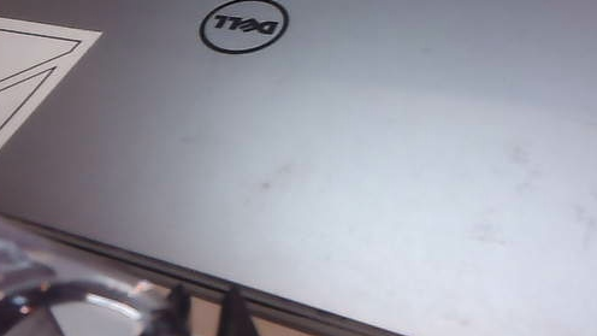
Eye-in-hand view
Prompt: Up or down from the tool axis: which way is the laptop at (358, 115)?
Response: Down.

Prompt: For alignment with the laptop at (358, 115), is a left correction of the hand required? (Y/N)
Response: N.

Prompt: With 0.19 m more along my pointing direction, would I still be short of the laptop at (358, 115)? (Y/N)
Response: N.

